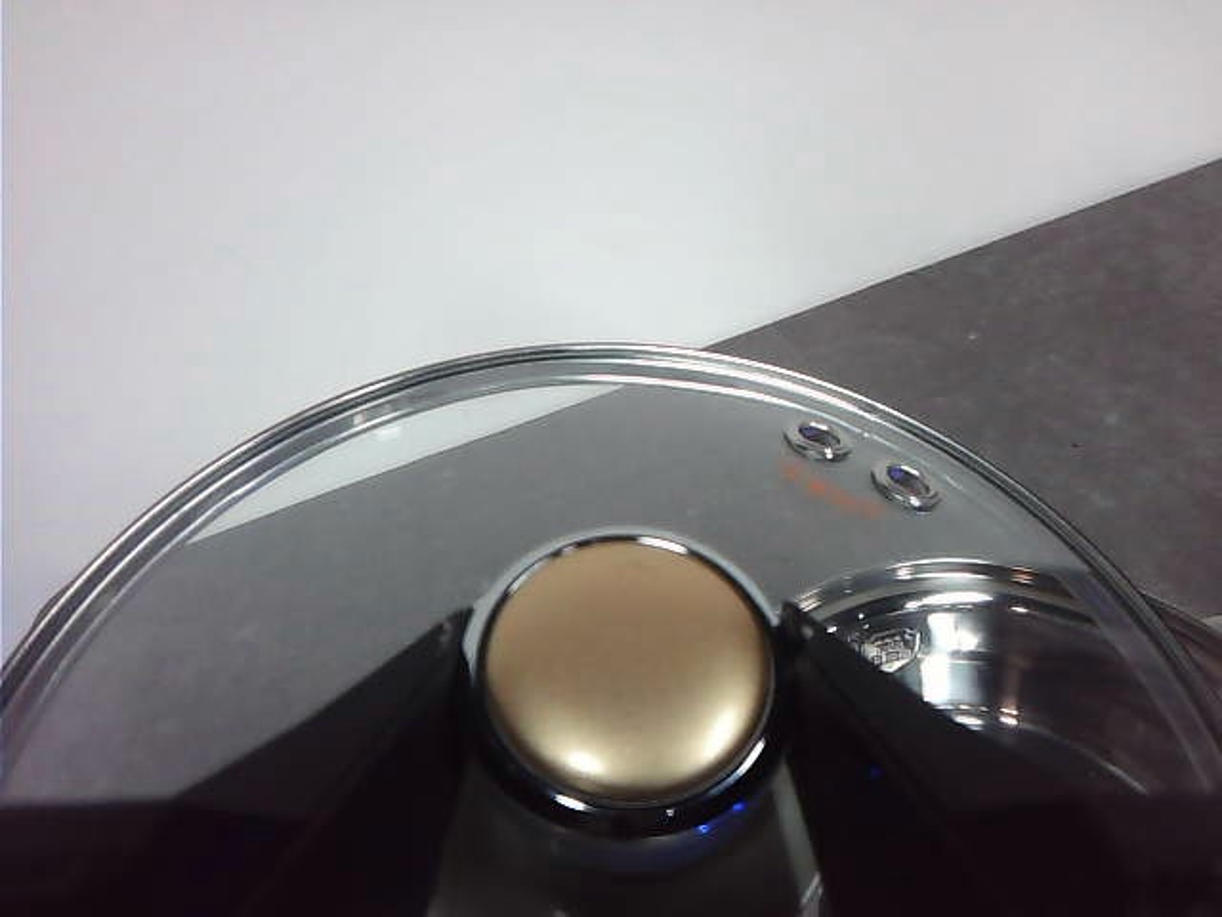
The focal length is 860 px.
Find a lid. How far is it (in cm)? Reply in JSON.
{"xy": [524, 610], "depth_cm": 11.2}
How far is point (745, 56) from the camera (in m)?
0.700
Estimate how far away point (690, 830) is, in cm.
9.9
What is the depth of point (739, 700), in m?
0.105
